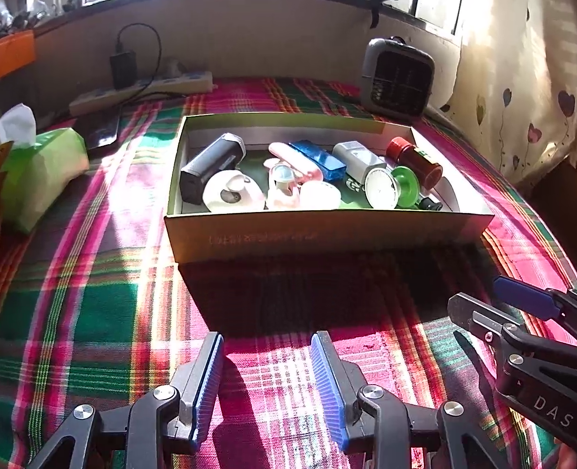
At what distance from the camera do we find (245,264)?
15.8 centimetres

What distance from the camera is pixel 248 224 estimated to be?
139mm

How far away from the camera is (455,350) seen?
0.133m

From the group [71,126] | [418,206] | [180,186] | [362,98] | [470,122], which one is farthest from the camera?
[470,122]

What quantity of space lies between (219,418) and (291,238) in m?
0.100

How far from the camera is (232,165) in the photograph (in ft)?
0.667

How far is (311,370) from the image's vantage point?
11.8cm

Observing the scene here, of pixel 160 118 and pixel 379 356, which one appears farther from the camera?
pixel 160 118

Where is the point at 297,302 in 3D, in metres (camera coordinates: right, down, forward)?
(0.005, 0.036, 0.145)

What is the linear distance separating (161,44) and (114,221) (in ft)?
1.444

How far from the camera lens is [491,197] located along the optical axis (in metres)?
0.283

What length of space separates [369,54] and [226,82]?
0.856ft

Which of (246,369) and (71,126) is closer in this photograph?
(246,369)

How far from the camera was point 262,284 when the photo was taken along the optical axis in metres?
0.150

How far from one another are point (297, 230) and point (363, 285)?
51mm

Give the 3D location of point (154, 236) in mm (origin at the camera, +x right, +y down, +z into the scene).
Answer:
(-86, -1, 164)

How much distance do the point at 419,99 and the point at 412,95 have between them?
1.4 centimetres

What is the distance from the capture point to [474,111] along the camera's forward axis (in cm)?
51.4

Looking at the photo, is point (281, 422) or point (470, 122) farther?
point (470, 122)

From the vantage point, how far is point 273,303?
0.142 metres

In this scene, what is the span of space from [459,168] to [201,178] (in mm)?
332

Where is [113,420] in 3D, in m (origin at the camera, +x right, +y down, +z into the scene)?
(-0.052, 0.054, 0.056)

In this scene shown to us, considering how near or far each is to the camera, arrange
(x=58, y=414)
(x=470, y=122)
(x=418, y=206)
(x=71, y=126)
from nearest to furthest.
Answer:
(x=58, y=414), (x=418, y=206), (x=71, y=126), (x=470, y=122)
